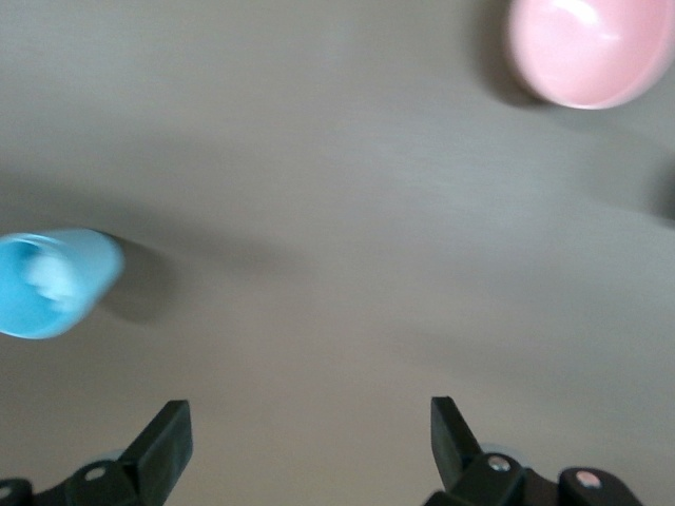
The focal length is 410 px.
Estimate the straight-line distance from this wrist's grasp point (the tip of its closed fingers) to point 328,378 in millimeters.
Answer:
294

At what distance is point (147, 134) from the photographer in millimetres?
371

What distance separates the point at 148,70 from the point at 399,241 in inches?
11.05

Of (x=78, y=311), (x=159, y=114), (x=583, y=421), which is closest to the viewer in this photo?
(x=78, y=311)

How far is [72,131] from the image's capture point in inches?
14.36

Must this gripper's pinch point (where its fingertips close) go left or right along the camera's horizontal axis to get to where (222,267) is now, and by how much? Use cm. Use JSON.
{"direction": "left", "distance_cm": 10.7}

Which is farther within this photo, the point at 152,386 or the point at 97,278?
the point at 152,386

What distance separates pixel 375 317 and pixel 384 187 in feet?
0.45

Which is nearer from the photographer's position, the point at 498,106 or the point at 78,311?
the point at 78,311

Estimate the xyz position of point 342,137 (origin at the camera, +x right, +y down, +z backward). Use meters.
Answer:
(0.002, -0.111, -0.386)

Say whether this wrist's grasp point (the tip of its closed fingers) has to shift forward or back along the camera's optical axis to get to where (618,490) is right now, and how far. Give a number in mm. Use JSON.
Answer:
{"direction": "back", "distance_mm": 72}

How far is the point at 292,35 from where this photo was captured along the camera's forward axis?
36.1 centimetres

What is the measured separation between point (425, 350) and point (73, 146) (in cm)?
40.3

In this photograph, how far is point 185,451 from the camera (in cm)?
14.4

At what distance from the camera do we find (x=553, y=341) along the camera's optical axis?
46.2 cm

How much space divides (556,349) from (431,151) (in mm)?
271

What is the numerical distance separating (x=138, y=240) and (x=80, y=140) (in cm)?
10.2

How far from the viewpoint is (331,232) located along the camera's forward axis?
0.41 metres

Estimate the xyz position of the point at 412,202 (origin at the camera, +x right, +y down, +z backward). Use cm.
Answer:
(7.3, -5.2, -40.8)

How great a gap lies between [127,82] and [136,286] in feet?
0.62

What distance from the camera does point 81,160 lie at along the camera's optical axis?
0.37 m

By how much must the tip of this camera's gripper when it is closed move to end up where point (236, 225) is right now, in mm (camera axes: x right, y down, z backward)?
(-90, -89, -234)

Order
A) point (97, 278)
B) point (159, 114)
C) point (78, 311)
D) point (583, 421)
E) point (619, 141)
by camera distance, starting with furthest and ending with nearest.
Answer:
point (583, 421) → point (619, 141) → point (159, 114) → point (97, 278) → point (78, 311)

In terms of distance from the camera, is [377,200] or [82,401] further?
[82,401]

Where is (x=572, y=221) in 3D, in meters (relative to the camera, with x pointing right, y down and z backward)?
(0.245, -0.035, -0.427)

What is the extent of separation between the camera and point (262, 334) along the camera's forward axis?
429 millimetres

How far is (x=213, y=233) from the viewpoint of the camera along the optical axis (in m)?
0.40
